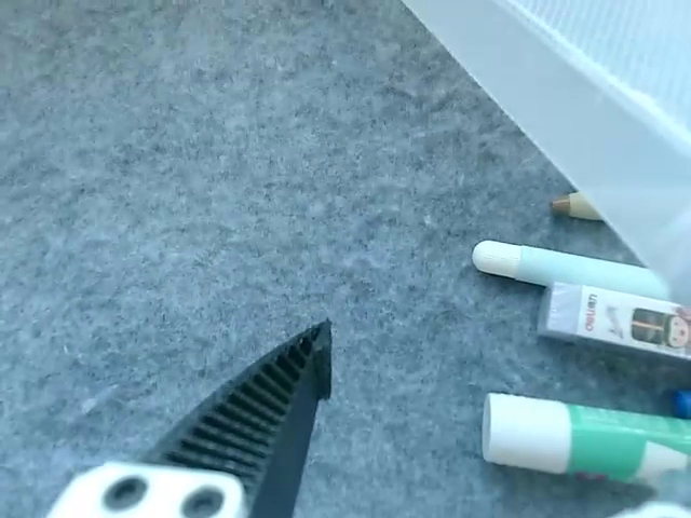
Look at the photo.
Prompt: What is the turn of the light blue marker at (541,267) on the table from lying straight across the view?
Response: about 14 deg

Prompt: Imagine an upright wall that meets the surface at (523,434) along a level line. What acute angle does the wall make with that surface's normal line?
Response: about 6 deg

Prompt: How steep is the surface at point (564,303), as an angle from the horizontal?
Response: about 2 deg

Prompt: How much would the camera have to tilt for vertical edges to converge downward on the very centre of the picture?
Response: about 21 deg

